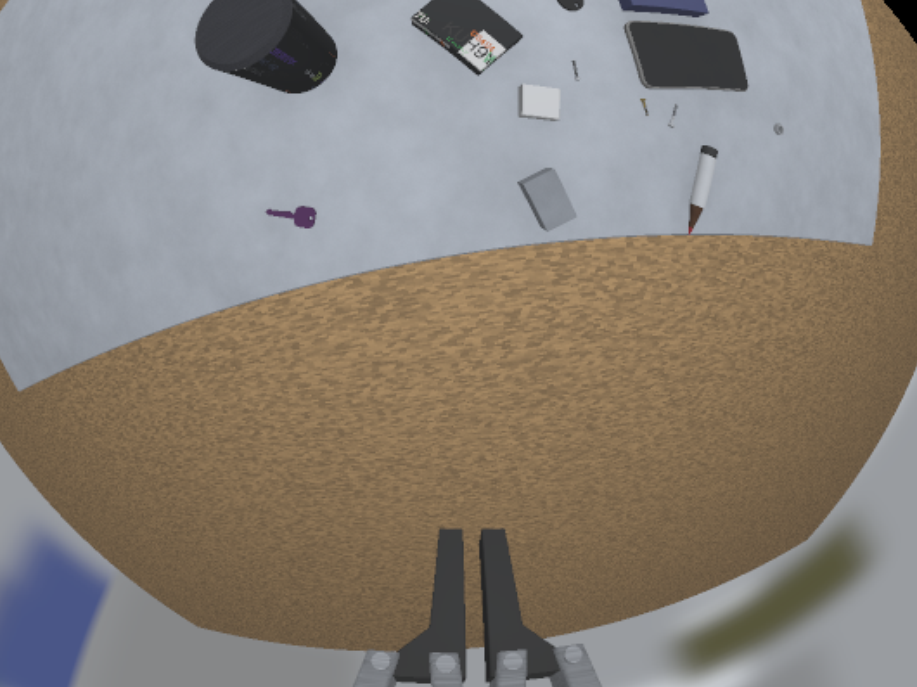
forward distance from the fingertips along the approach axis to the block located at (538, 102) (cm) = 25.7
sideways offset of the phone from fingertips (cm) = 21.1 right
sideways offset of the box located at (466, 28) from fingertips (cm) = 0.8 right
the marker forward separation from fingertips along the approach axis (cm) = 26.4
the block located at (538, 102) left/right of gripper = right
